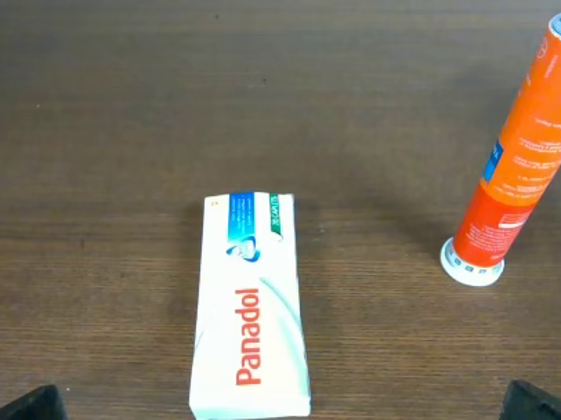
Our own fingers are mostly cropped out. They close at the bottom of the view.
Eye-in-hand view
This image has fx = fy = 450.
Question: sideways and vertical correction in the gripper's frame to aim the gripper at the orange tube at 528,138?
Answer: right 9.6cm, up 3.4cm

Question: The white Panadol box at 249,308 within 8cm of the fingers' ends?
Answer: nope

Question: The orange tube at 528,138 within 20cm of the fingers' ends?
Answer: yep

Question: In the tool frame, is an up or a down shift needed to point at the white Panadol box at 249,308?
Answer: down

